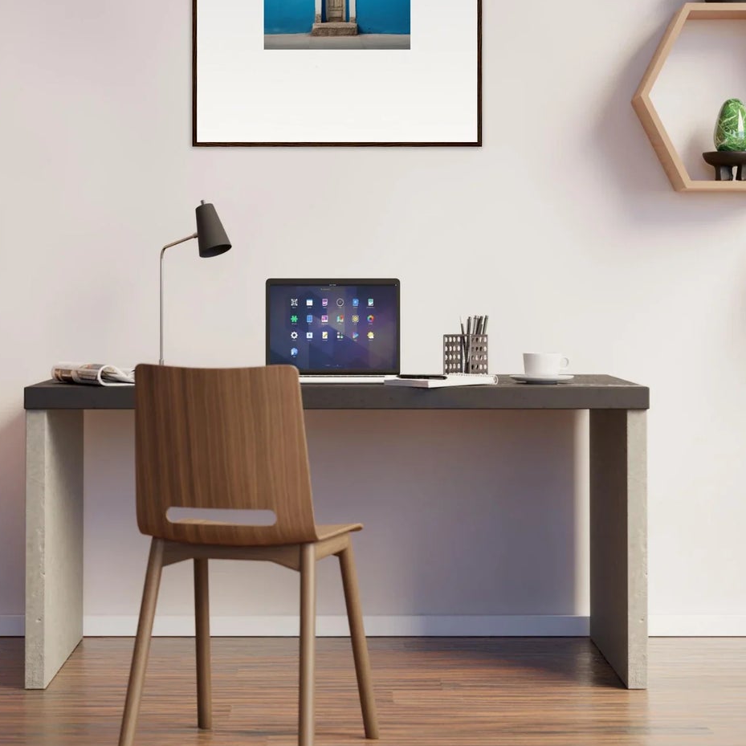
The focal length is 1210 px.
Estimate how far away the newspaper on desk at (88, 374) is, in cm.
317.2
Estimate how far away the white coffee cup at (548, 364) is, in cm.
322.1
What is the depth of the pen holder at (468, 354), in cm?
334.2
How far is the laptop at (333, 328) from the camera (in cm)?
336.5
